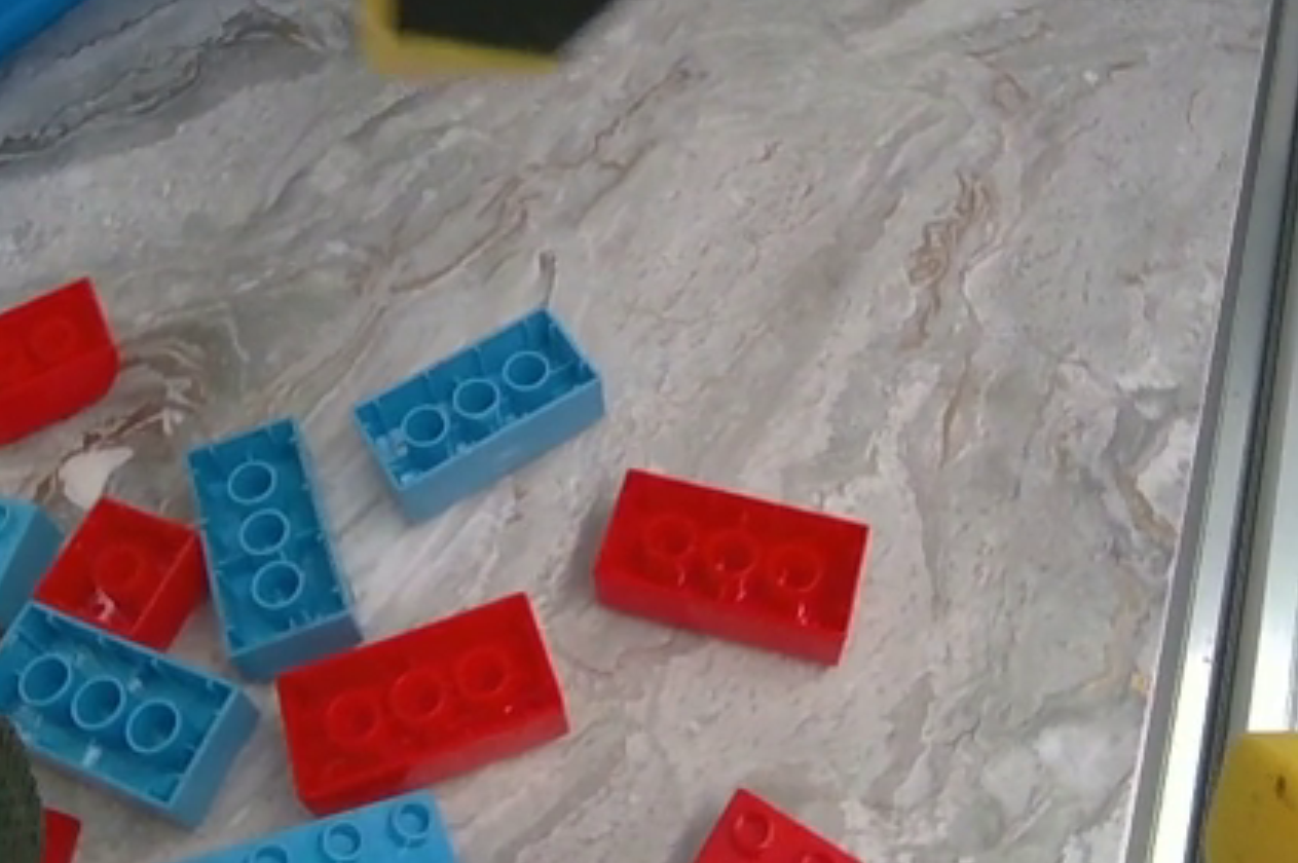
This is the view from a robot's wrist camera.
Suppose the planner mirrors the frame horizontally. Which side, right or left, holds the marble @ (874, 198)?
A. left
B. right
A
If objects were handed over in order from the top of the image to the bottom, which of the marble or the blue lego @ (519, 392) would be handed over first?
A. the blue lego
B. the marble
B
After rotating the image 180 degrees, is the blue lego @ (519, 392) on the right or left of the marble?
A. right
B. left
A
